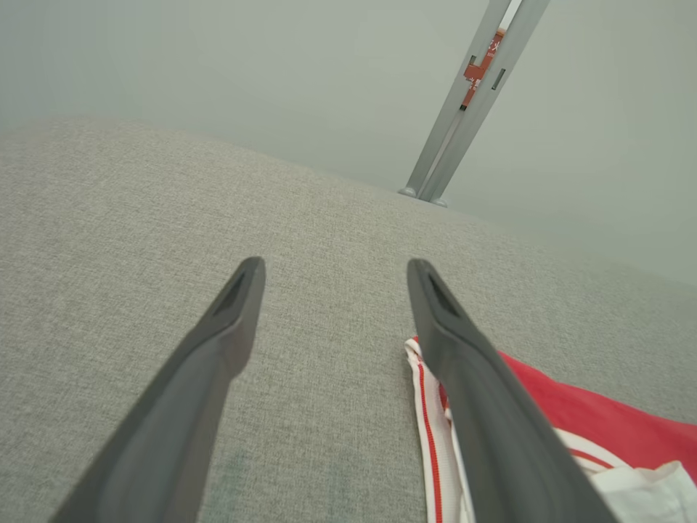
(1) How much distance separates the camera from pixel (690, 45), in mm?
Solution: Maybe 556 millimeters.
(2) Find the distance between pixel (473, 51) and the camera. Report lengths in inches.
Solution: The depth is 23 inches.
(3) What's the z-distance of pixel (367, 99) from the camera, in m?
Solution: Around 0.63 meters.
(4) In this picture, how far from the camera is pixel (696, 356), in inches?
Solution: I'd say 14 inches.
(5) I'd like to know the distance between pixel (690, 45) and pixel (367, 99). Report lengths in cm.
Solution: Somewhere around 52 centimeters.
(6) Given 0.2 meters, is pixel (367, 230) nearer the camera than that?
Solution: nope
